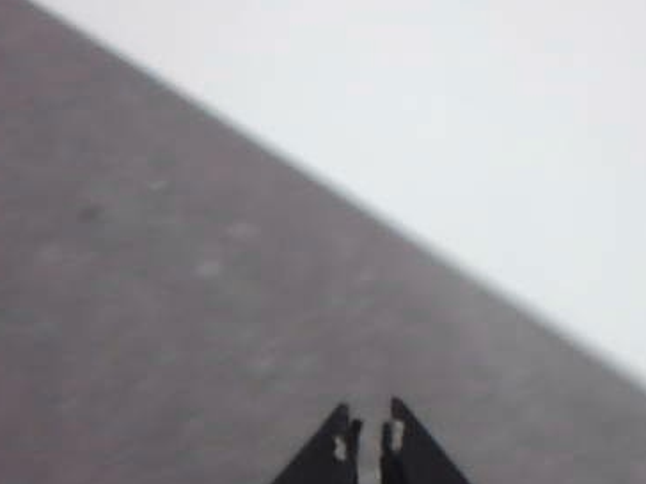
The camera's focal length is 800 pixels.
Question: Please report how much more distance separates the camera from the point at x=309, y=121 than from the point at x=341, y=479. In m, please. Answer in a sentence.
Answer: Depth difference is 0.64 meters.

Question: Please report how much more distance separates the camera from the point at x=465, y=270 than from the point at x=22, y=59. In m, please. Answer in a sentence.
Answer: Depth difference is 0.23 meters.

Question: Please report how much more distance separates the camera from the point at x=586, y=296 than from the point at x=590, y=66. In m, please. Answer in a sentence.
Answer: Depth difference is 0.11 meters.

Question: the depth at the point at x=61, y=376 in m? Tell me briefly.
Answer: About 0.34 meters.

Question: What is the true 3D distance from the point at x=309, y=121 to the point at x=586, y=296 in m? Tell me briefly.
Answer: About 0.34 meters, straight-line.

